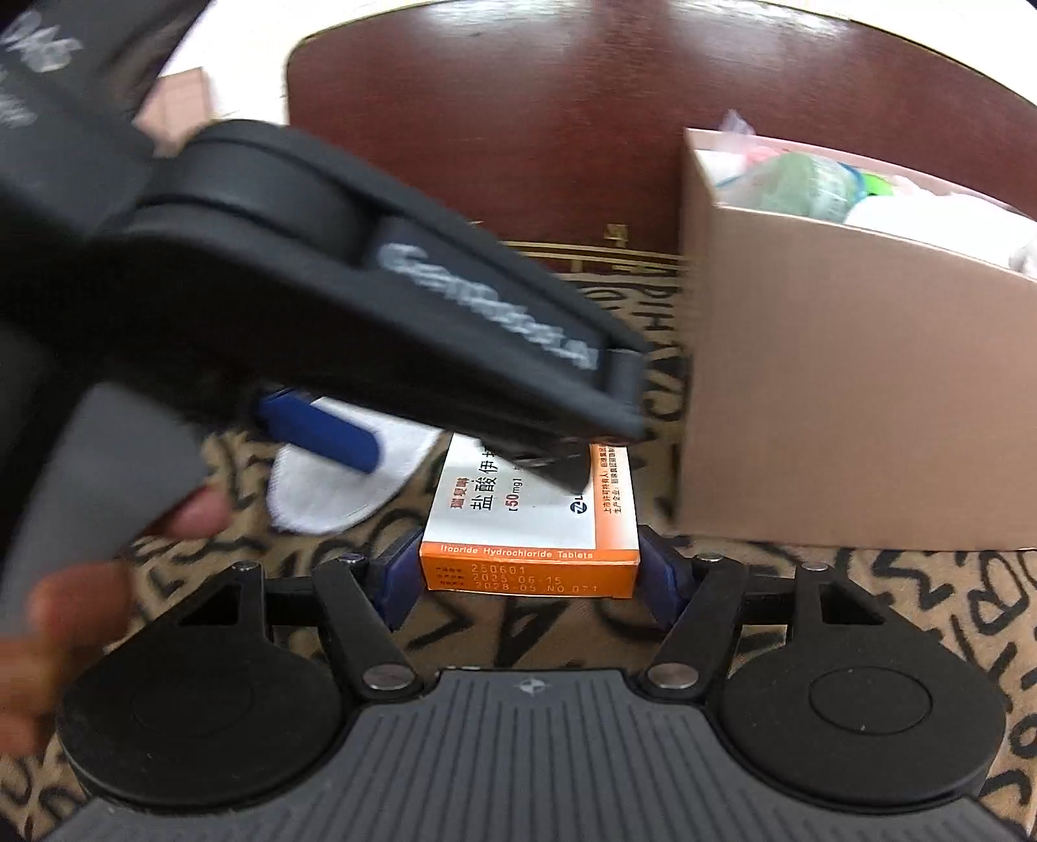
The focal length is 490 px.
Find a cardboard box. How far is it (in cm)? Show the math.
Position in the image: (502, 530)
Edges: (431, 511), (636, 525)
Apparent size = sqrt((636 - 431)^2 + (525 - 511)^2) = 205 px
True size: about 5.3 cm
Distance = focal length * true size / apparent size = 490 * 5.3 / 205 = 12.7 cm
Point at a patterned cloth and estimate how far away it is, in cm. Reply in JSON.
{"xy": [567, 633], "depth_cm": 13.3}
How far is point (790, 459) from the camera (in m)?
0.133
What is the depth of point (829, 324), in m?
0.103
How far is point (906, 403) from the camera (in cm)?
10.8
